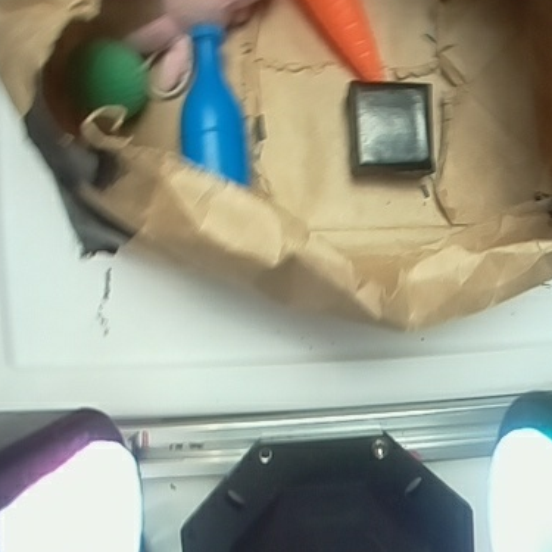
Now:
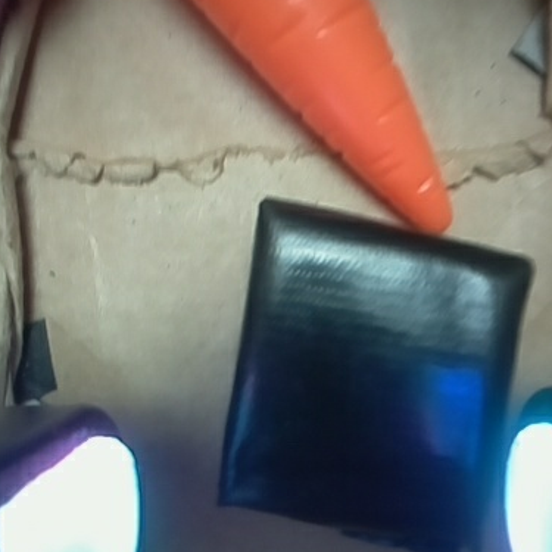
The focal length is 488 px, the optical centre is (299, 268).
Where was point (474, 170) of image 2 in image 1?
[410, 73]
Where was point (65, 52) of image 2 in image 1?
[269, 25]
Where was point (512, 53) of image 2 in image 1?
[425, 34]
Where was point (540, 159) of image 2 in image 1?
[433, 70]
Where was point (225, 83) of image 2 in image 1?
[326, 40]
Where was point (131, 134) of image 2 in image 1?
[293, 55]
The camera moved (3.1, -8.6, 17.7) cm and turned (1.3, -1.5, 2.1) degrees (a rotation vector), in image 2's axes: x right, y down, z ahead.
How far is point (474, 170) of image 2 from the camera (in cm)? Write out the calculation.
Same point in image 1: (410, 73)
Lens distortion: small
Without the rotation = (410, 73) rotated by (-1.3, 1.5, -2.1) degrees = (415, 80)
Shift in y = 80 - 170 = -90 px
Pixels from centre = 80 - 268 = -188 px
Depth = (focal length × move down - pixels from centre × move ahead) / shift = (488 × (-8.6) - (-188) × 17.7) / (-90) = (-4196.8 - (-3327.6)) / (-90) = -869.2 / (-90) = 9.7 cm
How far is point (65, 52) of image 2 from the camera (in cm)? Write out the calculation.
Same point in image 1: (269, 25)
Lens distortion: too large to triangulate
Estimated depth ≈ 9.2 cm
